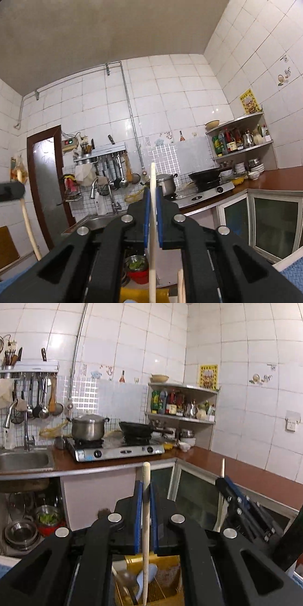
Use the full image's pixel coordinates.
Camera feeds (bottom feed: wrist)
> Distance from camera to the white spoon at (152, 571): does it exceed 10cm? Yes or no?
Yes
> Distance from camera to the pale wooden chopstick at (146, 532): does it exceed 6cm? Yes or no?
Yes
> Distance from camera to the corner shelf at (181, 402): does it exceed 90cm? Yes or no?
Yes
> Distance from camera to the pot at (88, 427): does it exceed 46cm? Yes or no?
Yes
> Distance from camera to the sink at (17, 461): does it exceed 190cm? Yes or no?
No
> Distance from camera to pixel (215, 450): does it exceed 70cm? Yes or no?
Yes
